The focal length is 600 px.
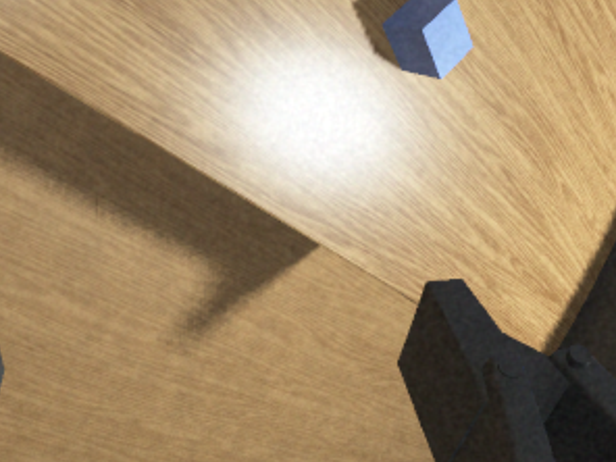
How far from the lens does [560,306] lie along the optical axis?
0.947 metres

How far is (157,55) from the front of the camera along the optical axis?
406 millimetres

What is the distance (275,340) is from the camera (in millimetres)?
1559

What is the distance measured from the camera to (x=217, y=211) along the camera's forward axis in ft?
4.273

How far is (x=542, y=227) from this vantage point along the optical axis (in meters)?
0.811

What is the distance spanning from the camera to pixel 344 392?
1822 millimetres

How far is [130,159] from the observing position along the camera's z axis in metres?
1.137

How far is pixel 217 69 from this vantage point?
1.439ft
